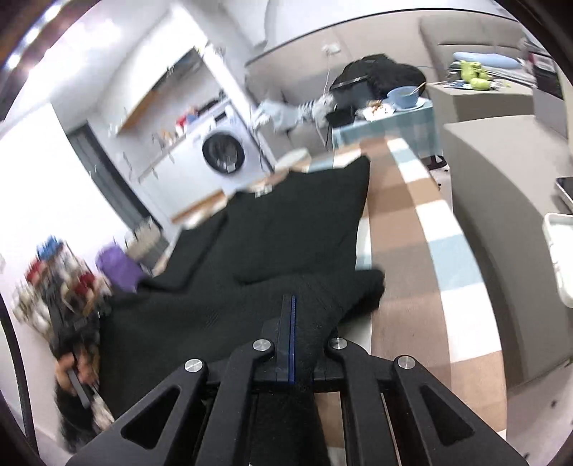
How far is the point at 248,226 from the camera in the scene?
1.285 ft

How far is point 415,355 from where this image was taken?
0.140 metres

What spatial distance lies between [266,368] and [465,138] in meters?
0.352

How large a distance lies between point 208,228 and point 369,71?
1.953 m

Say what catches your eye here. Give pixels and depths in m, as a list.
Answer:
- checked table [412,215]: 0.247 m

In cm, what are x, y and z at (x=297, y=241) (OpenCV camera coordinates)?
(0.5, -0.6, 29.8)

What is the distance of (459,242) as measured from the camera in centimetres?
18.7

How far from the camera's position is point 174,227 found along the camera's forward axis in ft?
11.384

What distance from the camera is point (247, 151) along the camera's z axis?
227.7cm

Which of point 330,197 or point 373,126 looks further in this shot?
point 373,126

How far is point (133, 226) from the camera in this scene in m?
2.979

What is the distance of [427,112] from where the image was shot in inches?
32.67

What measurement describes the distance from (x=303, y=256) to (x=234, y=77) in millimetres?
2385

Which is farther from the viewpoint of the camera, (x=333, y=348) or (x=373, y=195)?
(x=373, y=195)

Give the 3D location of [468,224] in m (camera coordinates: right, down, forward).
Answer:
(0.311, -0.038, 0.300)

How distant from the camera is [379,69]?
1283 millimetres

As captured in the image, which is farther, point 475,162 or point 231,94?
point 231,94

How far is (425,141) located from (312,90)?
185.4 centimetres
